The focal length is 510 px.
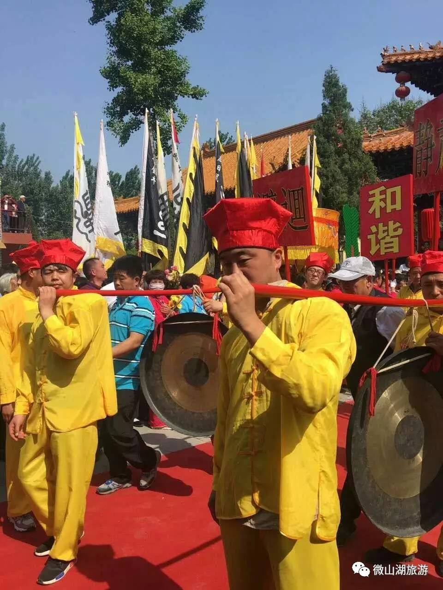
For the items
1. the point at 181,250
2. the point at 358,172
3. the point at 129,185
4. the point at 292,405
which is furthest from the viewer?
the point at 129,185

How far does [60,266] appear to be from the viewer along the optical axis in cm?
299

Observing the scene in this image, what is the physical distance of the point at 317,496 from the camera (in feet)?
5.53

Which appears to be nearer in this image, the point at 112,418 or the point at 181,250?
the point at 112,418

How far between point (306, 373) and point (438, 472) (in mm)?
1306

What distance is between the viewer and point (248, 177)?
1212cm

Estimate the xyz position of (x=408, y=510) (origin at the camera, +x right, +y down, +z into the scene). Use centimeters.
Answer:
(81, 94, 223)

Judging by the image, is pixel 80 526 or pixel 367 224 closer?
pixel 80 526

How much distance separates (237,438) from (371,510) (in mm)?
683

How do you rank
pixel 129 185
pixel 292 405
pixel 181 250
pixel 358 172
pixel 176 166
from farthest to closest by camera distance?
pixel 129 185 → pixel 358 172 → pixel 176 166 → pixel 181 250 → pixel 292 405

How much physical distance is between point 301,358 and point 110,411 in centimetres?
198

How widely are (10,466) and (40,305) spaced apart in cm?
157

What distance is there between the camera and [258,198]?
1.81m

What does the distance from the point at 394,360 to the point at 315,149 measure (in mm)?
13199

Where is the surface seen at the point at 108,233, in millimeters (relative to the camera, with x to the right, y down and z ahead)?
(-2150, -1160, 9758)

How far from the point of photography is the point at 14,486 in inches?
142

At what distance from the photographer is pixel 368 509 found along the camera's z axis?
202 cm

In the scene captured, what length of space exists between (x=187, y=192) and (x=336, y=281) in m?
3.30

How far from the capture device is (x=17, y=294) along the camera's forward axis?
373 cm

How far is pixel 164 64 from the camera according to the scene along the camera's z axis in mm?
16656

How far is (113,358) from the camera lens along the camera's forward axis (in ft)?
13.4

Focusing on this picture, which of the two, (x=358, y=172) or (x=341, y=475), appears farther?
(x=358, y=172)

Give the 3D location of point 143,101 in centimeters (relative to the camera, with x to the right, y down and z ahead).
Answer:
(-250, -623, 1655)
